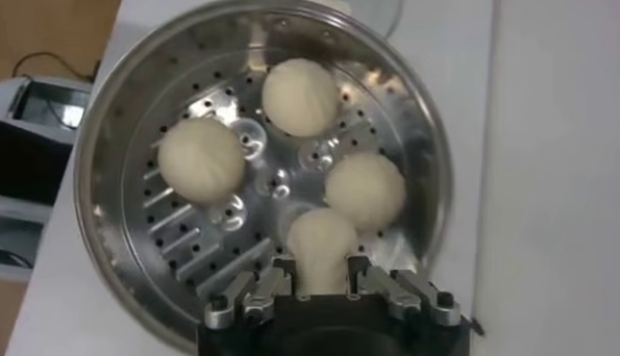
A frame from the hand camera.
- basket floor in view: Yes
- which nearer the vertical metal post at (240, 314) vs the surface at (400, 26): Vertical metal post not visible
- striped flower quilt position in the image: Striped flower quilt not visible
